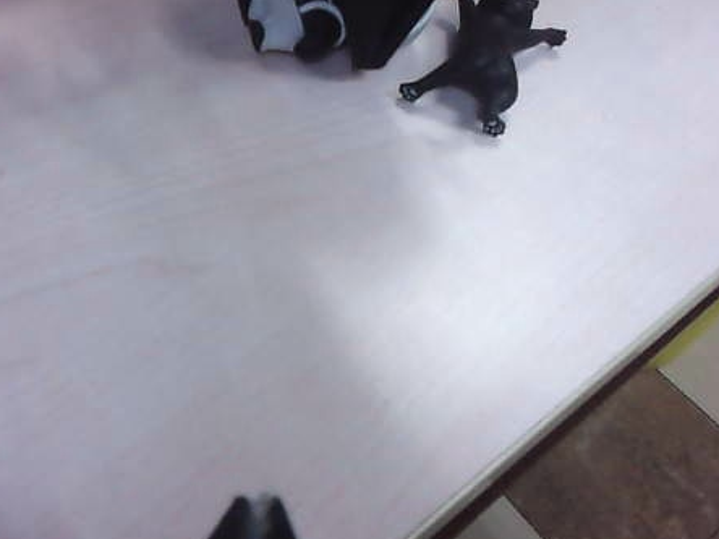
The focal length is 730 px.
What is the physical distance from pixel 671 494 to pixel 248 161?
2.975 feet

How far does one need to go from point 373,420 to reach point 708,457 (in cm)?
95.0

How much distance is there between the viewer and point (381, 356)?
7.14 inches

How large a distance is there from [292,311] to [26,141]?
3.69 inches

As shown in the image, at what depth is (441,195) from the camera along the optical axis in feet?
0.696

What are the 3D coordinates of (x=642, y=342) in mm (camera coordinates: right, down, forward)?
(72, 18, 193)

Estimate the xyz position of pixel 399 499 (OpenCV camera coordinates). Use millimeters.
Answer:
(8, 50, 163)

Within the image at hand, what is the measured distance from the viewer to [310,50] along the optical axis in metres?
0.231

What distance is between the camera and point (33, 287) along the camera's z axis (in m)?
0.181

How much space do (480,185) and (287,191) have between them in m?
0.057

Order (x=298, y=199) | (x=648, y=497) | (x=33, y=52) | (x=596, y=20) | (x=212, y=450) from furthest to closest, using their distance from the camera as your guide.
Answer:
(x=648, y=497), (x=596, y=20), (x=33, y=52), (x=298, y=199), (x=212, y=450)

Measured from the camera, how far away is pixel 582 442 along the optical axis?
38.51 inches

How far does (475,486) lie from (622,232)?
0.290 feet

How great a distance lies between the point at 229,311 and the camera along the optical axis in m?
0.183

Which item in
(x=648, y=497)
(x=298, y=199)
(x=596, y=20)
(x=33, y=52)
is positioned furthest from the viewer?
(x=648, y=497)

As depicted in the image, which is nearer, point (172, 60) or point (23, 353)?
point (23, 353)

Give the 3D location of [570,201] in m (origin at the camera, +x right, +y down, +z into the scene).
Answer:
(0.062, -0.020, 0.216)

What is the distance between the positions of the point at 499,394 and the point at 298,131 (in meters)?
0.097

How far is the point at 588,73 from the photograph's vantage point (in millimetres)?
249

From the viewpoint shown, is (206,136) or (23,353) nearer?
(23,353)

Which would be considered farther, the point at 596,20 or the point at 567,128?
the point at 596,20

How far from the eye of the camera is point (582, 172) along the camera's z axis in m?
0.223

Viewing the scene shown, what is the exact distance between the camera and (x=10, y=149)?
20.4cm
